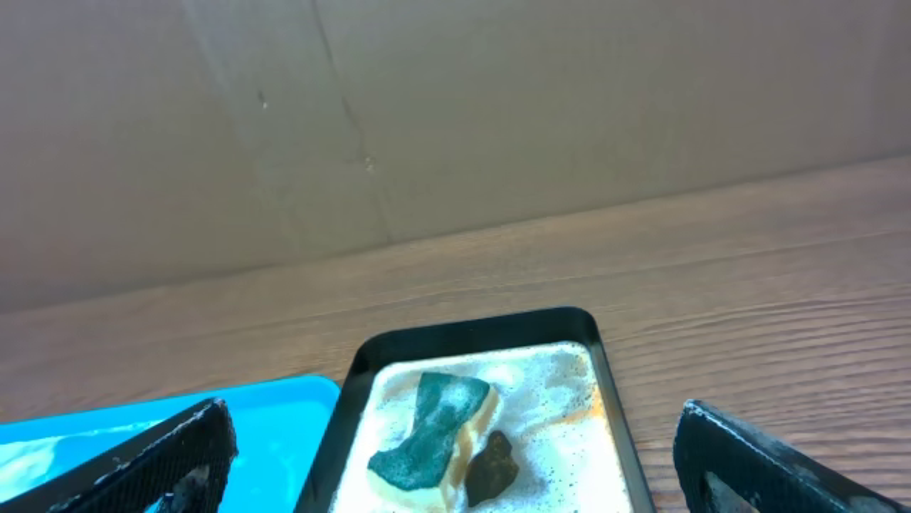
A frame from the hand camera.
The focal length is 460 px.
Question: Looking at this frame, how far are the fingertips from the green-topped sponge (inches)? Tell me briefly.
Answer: 7.6 inches from the fingertips.

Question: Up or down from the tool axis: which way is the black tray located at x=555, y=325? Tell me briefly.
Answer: You'd move down.

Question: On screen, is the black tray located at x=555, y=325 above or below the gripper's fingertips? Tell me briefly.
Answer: The black tray located at x=555, y=325 appears above the gripper's fingertips in the photo.

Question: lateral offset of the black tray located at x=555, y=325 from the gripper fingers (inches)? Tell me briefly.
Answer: Best guess: 3.2 inches to the right.

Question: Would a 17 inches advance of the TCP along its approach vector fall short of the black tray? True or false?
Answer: false

